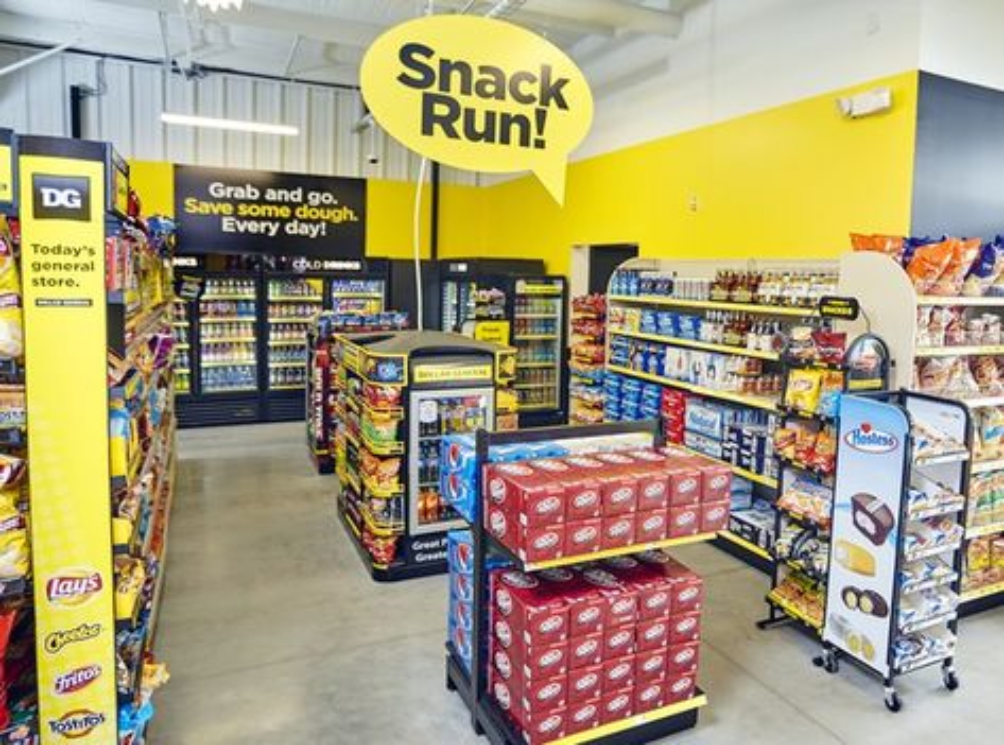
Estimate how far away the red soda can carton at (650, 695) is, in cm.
314.6
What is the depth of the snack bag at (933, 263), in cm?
416.4
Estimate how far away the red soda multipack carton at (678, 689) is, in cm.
321.7
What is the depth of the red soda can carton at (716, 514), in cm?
308.9
